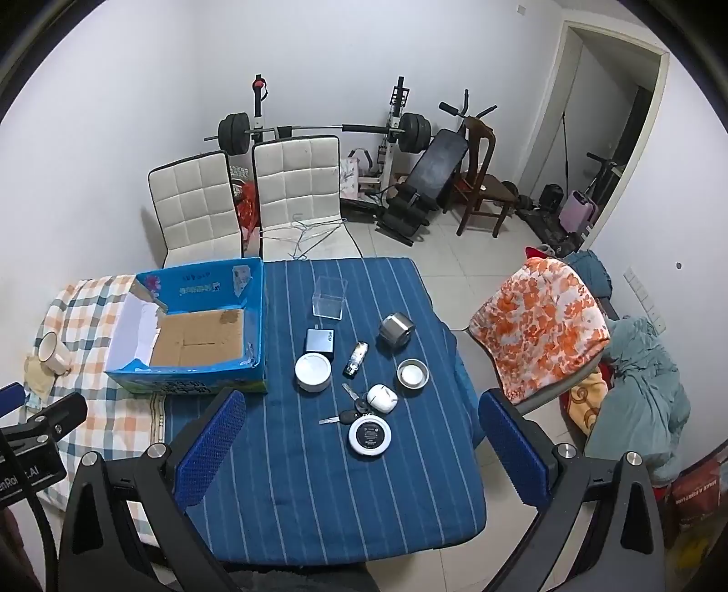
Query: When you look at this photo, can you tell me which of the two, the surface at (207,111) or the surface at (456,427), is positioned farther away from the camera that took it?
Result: surface at (207,111)
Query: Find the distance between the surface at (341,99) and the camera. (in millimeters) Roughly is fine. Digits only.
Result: 1555
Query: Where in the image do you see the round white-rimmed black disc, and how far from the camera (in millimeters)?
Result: (370,436), 443mm
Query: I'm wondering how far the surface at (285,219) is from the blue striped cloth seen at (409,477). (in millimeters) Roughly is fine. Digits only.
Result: 1213
